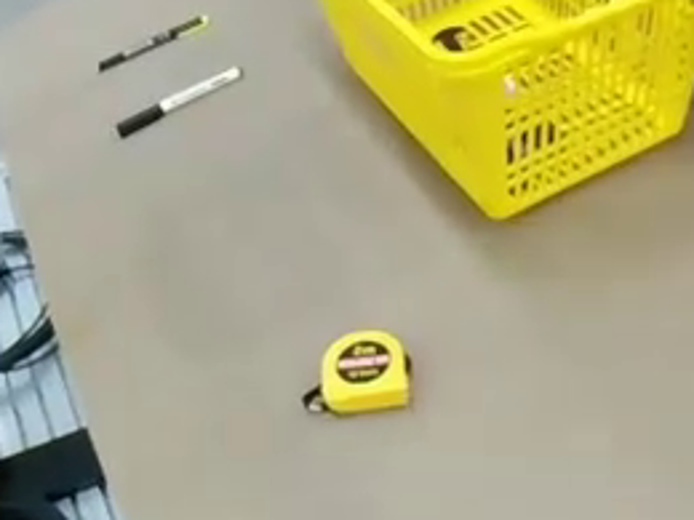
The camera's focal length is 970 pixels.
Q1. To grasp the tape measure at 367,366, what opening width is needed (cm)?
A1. Roughly 6.3 centimeters.

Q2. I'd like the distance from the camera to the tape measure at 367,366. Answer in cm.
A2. Roughly 66.8 centimeters.

